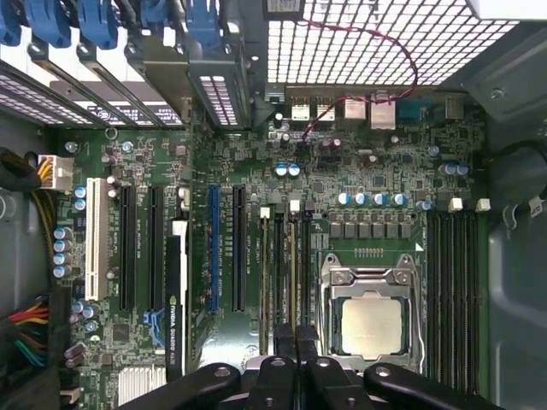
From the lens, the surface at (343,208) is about 252 mm away.
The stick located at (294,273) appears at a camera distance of 249 mm.
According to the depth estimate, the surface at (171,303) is 180 mm from the camera.
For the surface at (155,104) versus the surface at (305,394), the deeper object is the surface at (155,104).
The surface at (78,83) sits 168 mm from the camera.
